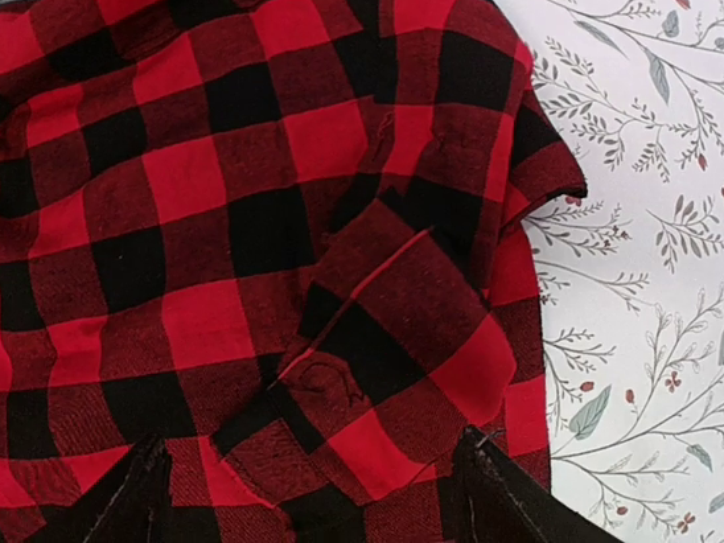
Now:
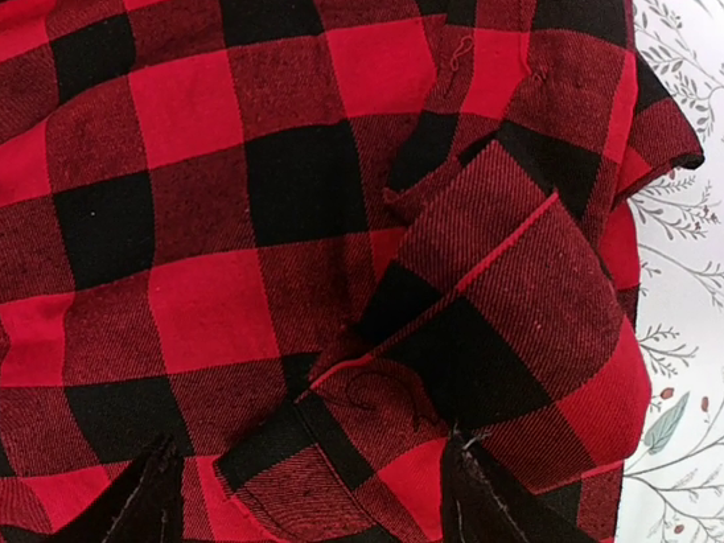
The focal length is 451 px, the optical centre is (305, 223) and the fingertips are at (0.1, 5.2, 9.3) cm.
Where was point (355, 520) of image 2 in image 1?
[313, 478]
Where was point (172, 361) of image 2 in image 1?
[179, 360]
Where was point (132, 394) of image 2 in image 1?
[150, 386]
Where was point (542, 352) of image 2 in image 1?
[411, 337]
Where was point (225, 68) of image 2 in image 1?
[211, 149]
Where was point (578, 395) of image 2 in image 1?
[443, 369]
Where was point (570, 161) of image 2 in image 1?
[459, 204]
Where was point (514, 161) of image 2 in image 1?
[391, 210]
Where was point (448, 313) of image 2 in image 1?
[348, 315]
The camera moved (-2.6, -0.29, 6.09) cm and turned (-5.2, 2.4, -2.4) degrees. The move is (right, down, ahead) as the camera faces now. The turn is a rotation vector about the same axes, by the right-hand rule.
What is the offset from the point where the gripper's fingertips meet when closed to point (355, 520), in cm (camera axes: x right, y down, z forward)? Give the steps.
Same point in image 1: (313, 478)
Lens distortion: too large to triangulate
Depth by eye ≈ 13.0 cm
Right of the camera ≈ 1.7 cm
Down from the camera ≈ 10.1 cm
From the fingertips = (right, down, depth) - fingertips = (1.7, 10.1, 13.0) - (0.1, 5.2, 9.3) = (1.6, 4.9, 3.7) cm
Between the fingers? no
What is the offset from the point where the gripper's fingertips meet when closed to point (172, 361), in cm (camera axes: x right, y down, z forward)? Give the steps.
Same point in image 1: (179, 360)
Lens distortion: small
Corrected for the turn = (179, 360) rotated by (5.2, -2.4, 2.4) degrees = (157, 312)
Shift in y = 312 - 361 = -49 px
Pixels from centre = 312 - 223 = 89 px
Depth = (focal length · move down - pixels from centre · move ahead) / shift = (451 · (-0.29) - 89 · 6.09) / (-49) = (-130.79 - 542.01) / (-49) = -672.8 / (-49) = 13.7 cm
Right of the camera ≈ -4.3 cm
Down from the camera ≈ 4.4 cm
From the fingertips = (right, down, depth) - fingertips = (-4.3, 4.4, 13.7) - (0.1, 5.2, 9.3) = (-4.4, -0.8, 4.4) cm
Between the fingers? no
